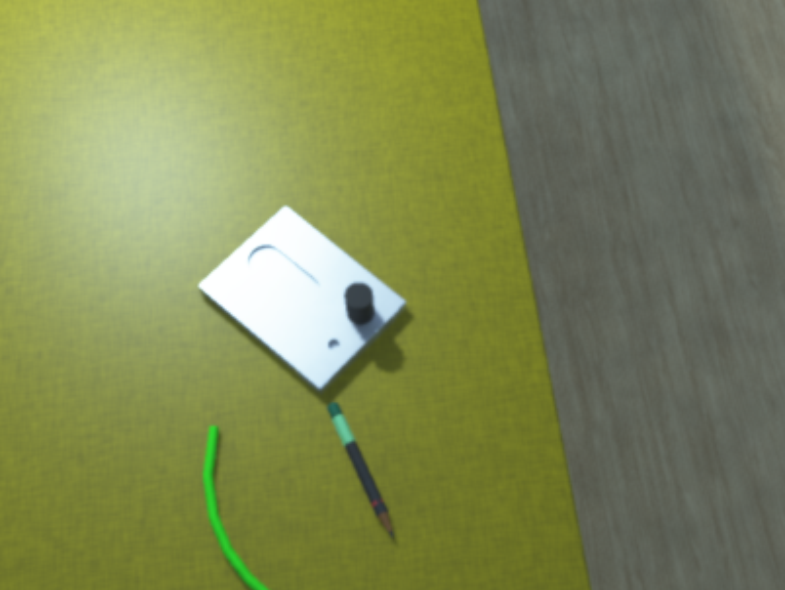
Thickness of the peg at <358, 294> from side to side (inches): 0.8 inches
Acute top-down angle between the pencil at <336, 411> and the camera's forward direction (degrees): 21°
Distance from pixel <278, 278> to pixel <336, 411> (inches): 4.3 inches
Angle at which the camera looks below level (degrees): 63°
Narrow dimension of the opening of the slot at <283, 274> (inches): 1.0 inches
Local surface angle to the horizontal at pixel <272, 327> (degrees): 0°
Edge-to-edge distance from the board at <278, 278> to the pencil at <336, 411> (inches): 0.4 inches
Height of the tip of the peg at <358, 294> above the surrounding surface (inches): 1.0 inches
